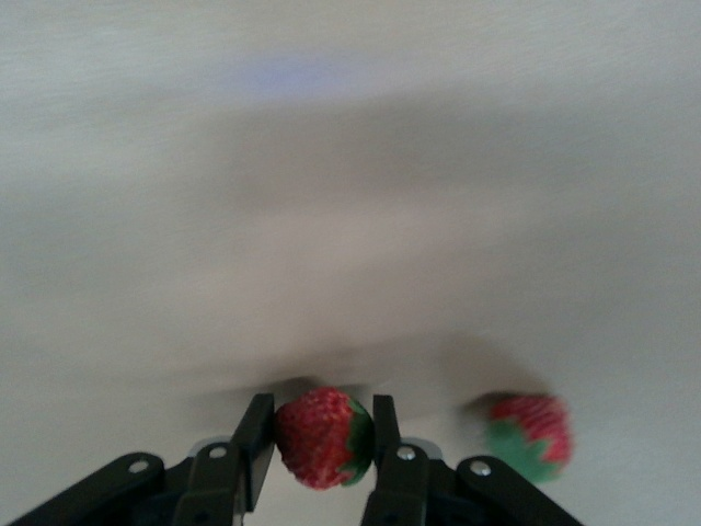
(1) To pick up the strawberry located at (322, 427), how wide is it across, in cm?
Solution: about 3.1 centimeters
